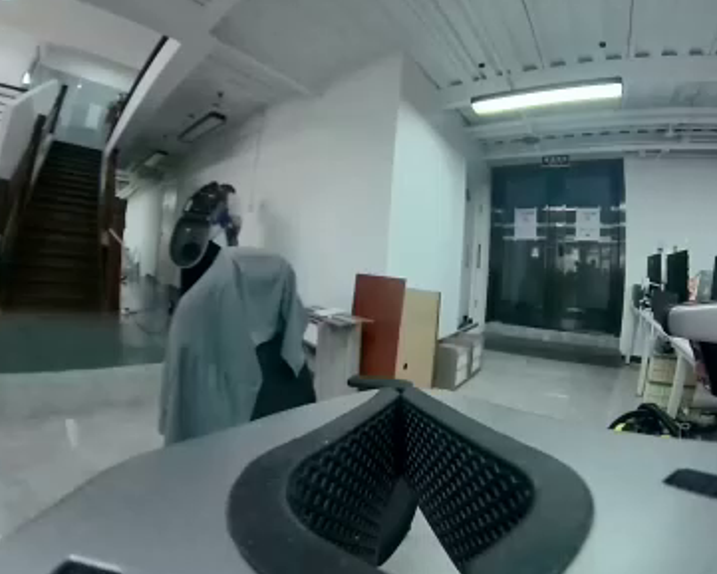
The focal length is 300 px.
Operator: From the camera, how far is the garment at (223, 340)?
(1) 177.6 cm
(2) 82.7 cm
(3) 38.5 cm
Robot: 2
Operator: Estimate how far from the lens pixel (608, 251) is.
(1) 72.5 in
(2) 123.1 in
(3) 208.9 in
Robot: 2
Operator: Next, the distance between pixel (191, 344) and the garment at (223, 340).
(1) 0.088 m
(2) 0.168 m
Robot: 1
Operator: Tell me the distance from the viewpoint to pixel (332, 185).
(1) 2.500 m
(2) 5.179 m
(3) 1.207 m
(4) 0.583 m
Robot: 1
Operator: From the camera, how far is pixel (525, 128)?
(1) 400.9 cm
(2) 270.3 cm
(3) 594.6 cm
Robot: 2
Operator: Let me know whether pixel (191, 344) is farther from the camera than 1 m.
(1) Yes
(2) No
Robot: 2
